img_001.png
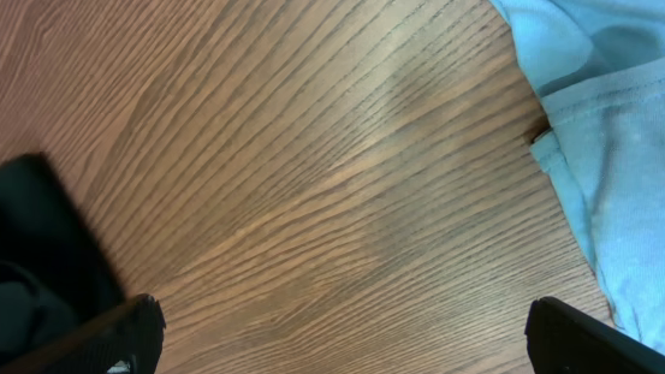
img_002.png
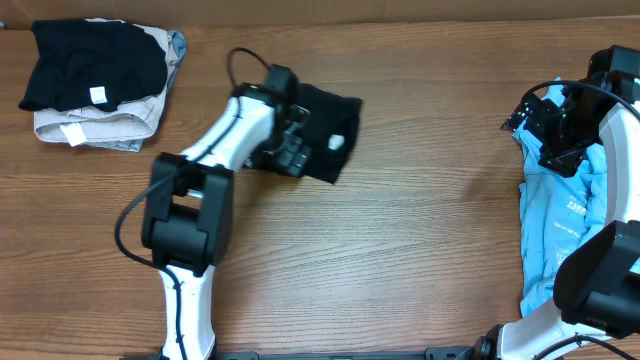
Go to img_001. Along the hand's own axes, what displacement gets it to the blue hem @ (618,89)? Estimate: 0.121 m to the right, 0.034 m up and 0.100 m forward.
